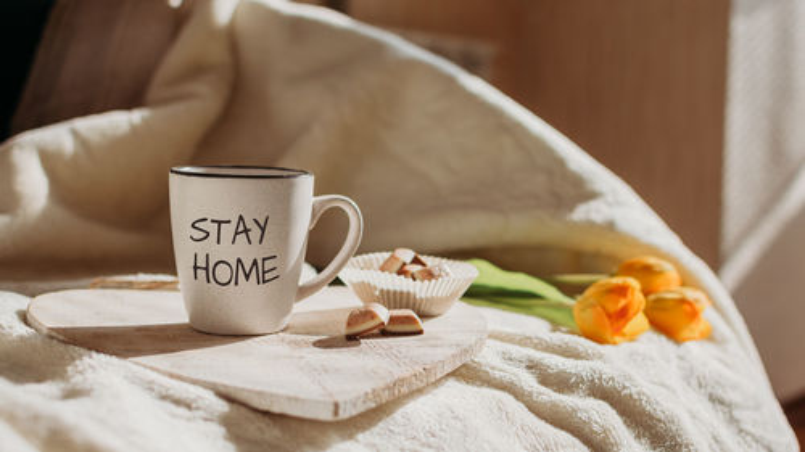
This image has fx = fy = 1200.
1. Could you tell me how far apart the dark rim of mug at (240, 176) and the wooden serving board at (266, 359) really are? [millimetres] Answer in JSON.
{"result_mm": 112}
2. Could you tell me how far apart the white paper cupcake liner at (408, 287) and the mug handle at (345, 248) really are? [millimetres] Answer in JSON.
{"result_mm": 55}
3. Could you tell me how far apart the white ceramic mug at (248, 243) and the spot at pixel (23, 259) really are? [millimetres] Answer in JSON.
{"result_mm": 361}
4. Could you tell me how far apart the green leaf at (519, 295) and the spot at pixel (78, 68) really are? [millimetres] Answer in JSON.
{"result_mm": 478}
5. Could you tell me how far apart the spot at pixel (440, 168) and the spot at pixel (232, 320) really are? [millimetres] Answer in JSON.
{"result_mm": 431}
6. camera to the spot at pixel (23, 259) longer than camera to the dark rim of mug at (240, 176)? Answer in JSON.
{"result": true}
